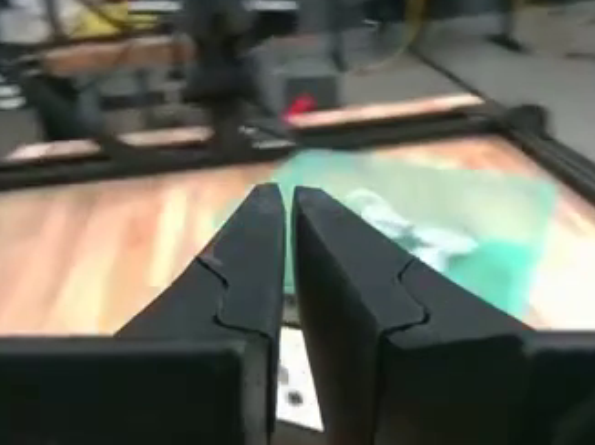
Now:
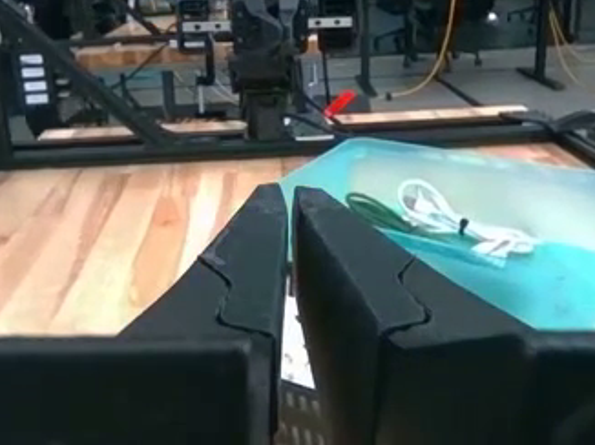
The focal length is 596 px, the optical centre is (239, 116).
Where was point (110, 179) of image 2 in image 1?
[81, 199]
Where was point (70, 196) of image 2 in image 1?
[44, 218]
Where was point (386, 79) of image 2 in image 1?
[359, 52]
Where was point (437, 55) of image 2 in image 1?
[408, 26]
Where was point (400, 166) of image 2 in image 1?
[349, 174]
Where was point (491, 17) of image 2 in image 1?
out of view
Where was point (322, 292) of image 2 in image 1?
on the gripper
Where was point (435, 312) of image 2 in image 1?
on the gripper
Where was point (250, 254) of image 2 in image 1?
on the gripper
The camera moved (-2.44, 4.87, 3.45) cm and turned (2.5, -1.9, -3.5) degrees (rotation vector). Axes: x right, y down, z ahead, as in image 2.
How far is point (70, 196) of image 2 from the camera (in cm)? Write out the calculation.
Match in image 1: (44, 218)
Lens distortion: small
Without the rotation = (44, 218) rotated by (-2.5, 1.9, 3.5) degrees = (58, 232)
Disparity in y = 232 - 196 = 36 px
Pixels from centre = 232 - 116 = 116 px
Depth = (focal length * move down - pixels from centre * move ahead) / disparity = (596 * 4.87 - 116 * 3.45) / 36 = (2902.52 - 400.2) / 36 = 2502.32 / 36 = 69.5 cm
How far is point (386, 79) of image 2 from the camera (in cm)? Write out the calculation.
Match in image 1: (359, 52)
Lens distortion: small
Without the rotation = (359, 52) rotated by (-2.5, 1.9, 3.5) degrees = (382, 86)
Disparity in y = 86 - 79 = 7 px, too small to triangulate
Estimated depth ≈ 505.4 cm
